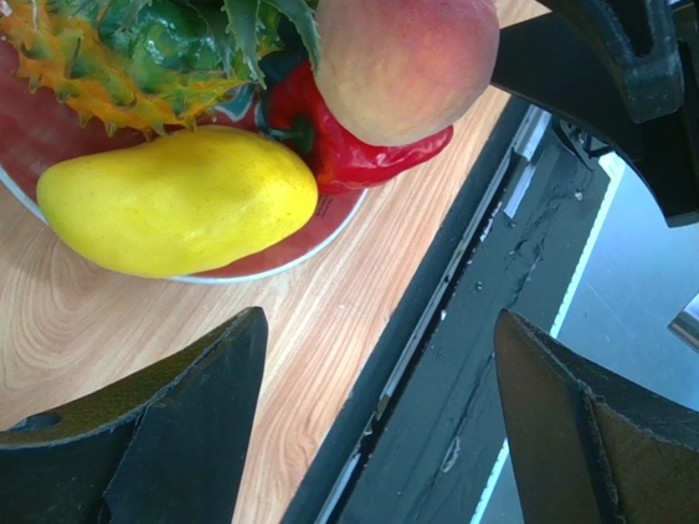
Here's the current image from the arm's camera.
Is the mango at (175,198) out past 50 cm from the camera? nope
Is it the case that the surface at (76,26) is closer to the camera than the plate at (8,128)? yep
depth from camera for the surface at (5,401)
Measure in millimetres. 247 mm
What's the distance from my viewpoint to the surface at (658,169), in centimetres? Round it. 19 cm
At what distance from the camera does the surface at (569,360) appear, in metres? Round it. 0.10 m
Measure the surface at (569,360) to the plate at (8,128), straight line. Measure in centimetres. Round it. 23 cm
